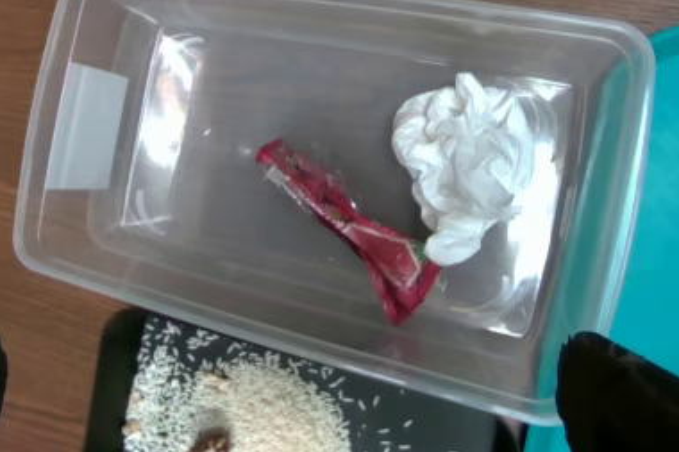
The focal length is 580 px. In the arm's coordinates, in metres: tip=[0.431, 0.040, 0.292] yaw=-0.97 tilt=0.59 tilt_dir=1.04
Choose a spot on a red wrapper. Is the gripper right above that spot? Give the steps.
Red wrapper: pixel (402, 274)
Where the gripper would land: (403, 237)
Error right in the picture: about -0.001 m
Error up in the picture: about -0.022 m
Picture right, in the arm's axes = (cos(yaw), sin(yaw)) = (cos(-0.97), sin(-0.97)) = (0.565, -0.825)
Picture up, in the arm's axes = (-sin(yaw), cos(yaw)) = (0.825, 0.565)
Move = error right * picture right + error up * picture up = -0.001 * (0.565, -0.825) + (-0.022) * (0.825, 0.565) = (-0.019, -0.012) m
Target = tip + move = (0.431, 0.040) + (-0.019, -0.012) = (0.412, 0.028) m
Length of the move = sqrt((-0.019)^2 + (-0.012)^2) = 0.022 m
Lined up (within 0.02 m)? 0.022 >= 0.02, so no
